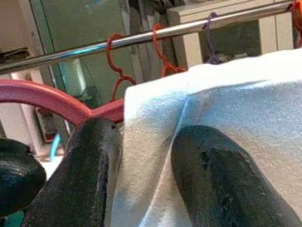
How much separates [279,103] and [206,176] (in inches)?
1.54

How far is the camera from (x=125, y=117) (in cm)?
10.2

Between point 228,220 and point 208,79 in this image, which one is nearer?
point 228,220

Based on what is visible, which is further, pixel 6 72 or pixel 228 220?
pixel 6 72

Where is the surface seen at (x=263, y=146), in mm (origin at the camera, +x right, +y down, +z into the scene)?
(33, 10, 102)

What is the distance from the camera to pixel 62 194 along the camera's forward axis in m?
0.063

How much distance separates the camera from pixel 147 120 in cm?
10.1

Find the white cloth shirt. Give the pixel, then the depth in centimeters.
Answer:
(289, 150), 10.3 centimeters

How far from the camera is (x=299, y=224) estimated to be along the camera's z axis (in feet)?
0.210

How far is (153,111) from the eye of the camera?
0.330ft

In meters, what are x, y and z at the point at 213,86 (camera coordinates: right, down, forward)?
(0.018, -0.008, 0.099)

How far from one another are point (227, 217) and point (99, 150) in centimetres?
3.1

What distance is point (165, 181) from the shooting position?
10.2 cm

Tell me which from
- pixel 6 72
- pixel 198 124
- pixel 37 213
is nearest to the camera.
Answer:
pixel 37 213

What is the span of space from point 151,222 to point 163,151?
23 mm

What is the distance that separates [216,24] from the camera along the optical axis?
605mm

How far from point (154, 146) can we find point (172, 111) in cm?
1.2

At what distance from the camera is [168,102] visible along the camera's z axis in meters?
0.100
